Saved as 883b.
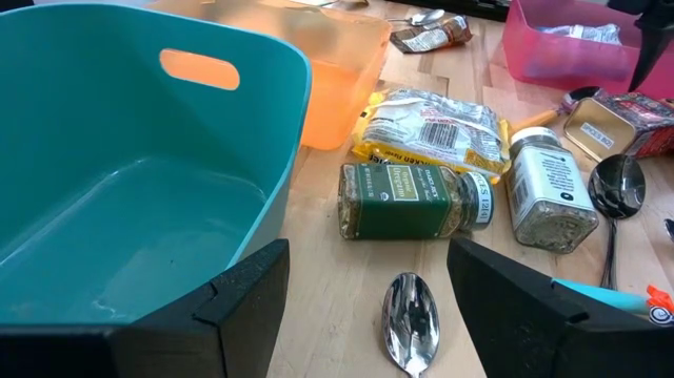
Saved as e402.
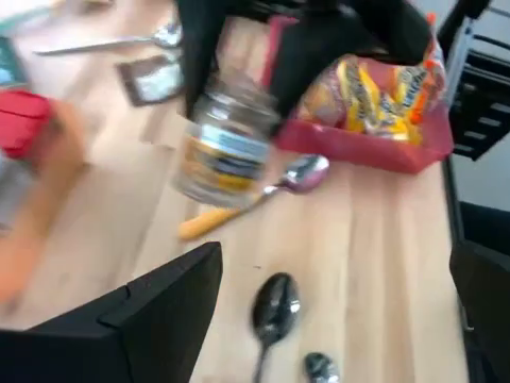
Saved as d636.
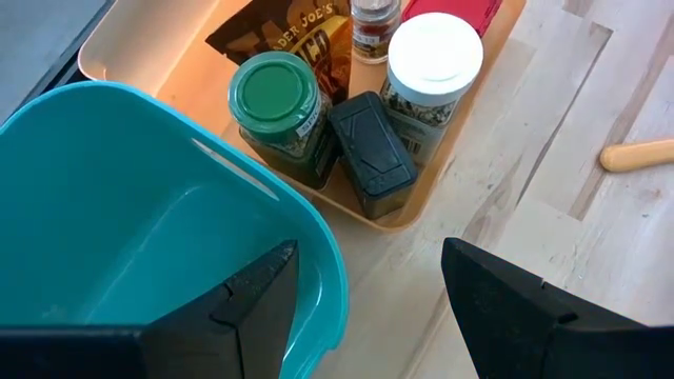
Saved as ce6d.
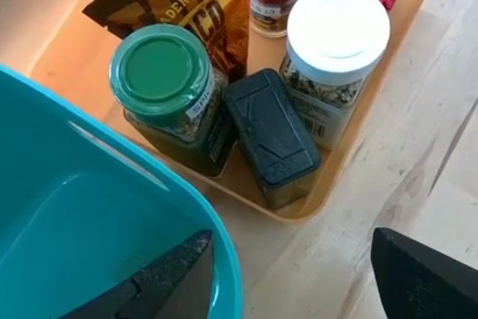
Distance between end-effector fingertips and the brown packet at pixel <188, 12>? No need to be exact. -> 141 millimeters
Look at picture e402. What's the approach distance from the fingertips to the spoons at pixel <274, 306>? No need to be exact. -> 178 millimeters
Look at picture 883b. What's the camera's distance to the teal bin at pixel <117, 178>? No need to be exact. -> 272 millimeters
